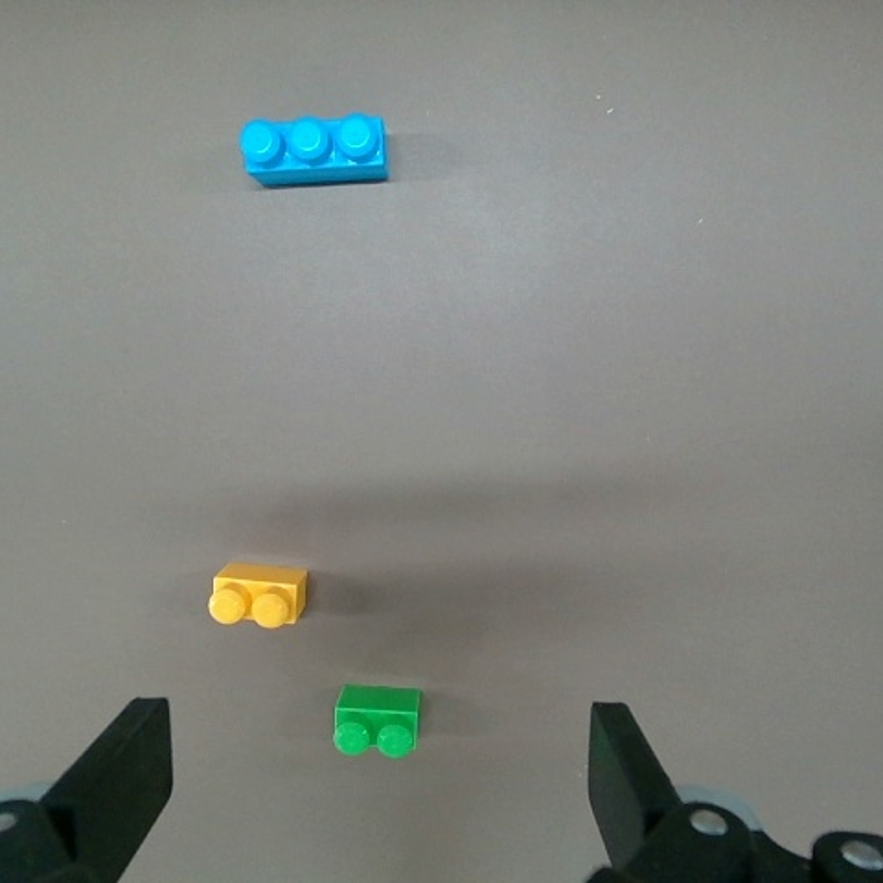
Input: Depth to the blue three-stud brick at pixel (306, 151), please. Use mm.
Output: 460 millimetres.
Input: In which direction and by how much should the end effector translate sideways to align with the small green brick at pixel (372, 716)? Use mm.
Output: 32 millimetres left.
Input: What is the projected distance from the fingertips to the small green brick at pixel (372, 716) along the approach direction? Use mm.
Output: 355 millimetres.
Input: Could you tell me how far to the left or right the blue three-stud brick at pixel (306, 151) is from the fingers? Use mm.
Output: 70 millimetres left.
Input: State whether the yellow block at pixel (262, 593) appears left or right of the gripper.
Output: Left.
Input: Along the approach direction, how far must the gripper still advance to reach the yellow block at pixel (262, 593)? Use mm.
Output: 347 millimetres.
